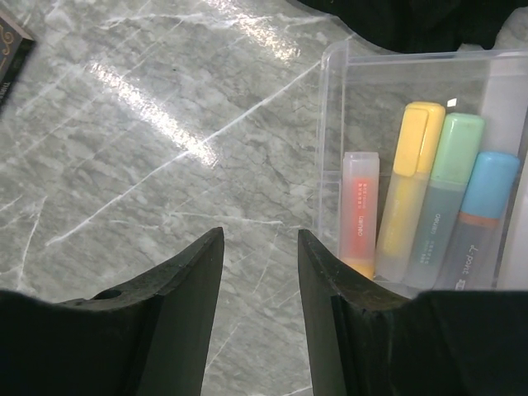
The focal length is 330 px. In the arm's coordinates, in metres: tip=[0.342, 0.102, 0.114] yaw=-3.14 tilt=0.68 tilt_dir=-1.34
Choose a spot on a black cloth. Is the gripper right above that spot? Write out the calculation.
Black cloth: at (407, 26)
Spot straight below the gripper: (289, 192)
Error right in the image ≈ 0.072 m
Error up in the image ≈ 0.107 m
Image right, in the arm's axes = (cos(yaw), sin(yaw)) = (cos(-3.14), sin(-3.14)) = (-1.000, -0.002)
Image up, in the arm's axes = (-sin(yaw), cos(yaw)) = (0.002, -1.000)
Move = error right × image right + error up × image up = 0.072 × (-1.000, -0.002) + 0.107 × (0.002, -1.000) = (-0.072, -0.107) m
Goal = tip + move = (0.342, 0.102) + (-0.072, -0.107) = (0.270, -0.005) m
Distance to move = √((-0.072)² + (-0.107)²) = 0.129 m
Lined up (within 0.02 m)? 0.129 ≥ 0.02, so no
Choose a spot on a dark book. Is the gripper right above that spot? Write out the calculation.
Dark book: at (17, 43)
Spot straight below the gripper: (289, 192)
Error right in the image ≈ -0.212 m
Error up in the image ≈ 0.113 m
Image right, in the arm's axes = (cos(yaw), sin(yaw)) = (cos(-3.14), sin(-3.14)) = (-1.000, -0.002)
Image up, in the arm's axes = (-sin(yaw), cos(yaw)) = (0.002, -1.000)
Move = error right × image right + error up × image up = -0.212 × (-1.000, -0.002) + 0.113 × (0.002, -1.000) = (0.212, -0.113) m
Goal = tip + move = (0.342, 0.102) + (0.212, -0.113) = (0.554, -0.011) m
Distance to move = √(0.212² + (-0.113)²) = 0.240 m
Lined up (within 0.02 m)? 0.240 ≥ 0.02, so no
